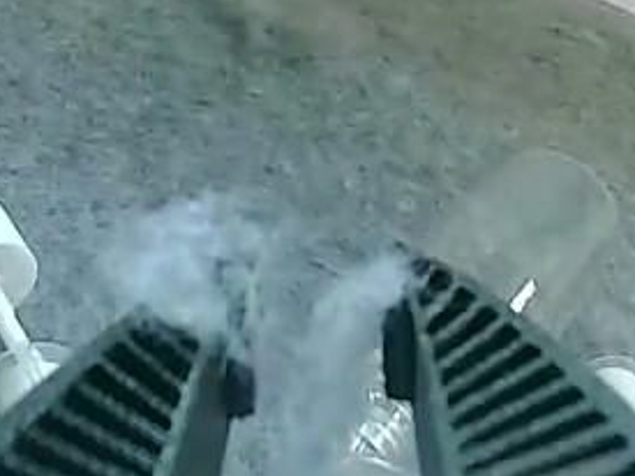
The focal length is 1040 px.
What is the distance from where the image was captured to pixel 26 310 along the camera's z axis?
23.7 centimetres

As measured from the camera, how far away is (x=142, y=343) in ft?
0.399

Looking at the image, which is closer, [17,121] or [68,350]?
[68,350]

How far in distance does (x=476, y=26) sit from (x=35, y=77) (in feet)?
0.601

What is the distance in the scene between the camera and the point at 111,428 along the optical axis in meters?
0.109

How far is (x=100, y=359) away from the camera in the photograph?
117mm

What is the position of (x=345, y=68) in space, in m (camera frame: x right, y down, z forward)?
(0.009, -0.057, 0.348)

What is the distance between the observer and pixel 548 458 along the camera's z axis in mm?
98

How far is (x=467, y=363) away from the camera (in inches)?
4.45

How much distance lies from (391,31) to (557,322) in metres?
0.130

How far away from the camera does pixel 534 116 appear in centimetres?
37.2

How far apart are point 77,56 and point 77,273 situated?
8.1cm

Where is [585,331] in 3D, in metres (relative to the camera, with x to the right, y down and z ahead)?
(0.077, 0.027, 0.305)

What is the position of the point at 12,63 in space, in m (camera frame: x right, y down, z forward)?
(-0.085, -0.049, 0.288)

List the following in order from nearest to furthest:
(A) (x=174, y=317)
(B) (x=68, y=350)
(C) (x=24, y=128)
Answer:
(A) (x=174, y=317) → (B) (x=68, y=350) → (C) (x=24, y=128)

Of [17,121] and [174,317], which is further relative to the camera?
[17,121]

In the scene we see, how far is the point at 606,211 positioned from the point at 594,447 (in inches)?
10.33

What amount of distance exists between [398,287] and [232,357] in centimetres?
2.2

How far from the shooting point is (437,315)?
12.1 centimetres

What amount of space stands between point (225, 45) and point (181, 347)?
0.222m

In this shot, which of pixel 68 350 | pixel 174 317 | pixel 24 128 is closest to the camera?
pixel 174 317

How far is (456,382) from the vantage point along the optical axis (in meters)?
0.110
